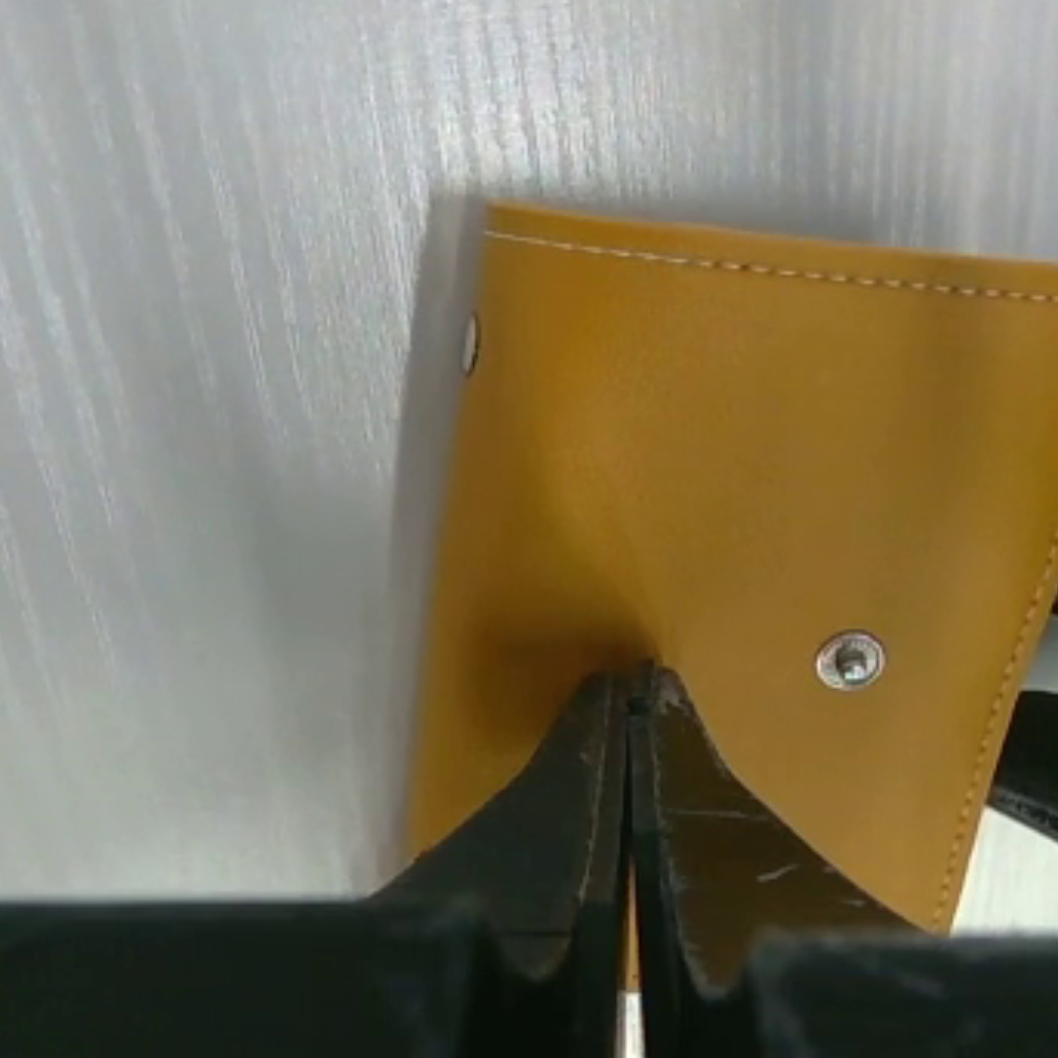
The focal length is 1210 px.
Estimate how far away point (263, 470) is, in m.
0.132
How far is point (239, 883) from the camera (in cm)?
14.9
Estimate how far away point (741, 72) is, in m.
0.142
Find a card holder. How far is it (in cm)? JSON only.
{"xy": [760, 479], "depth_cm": 13.8}
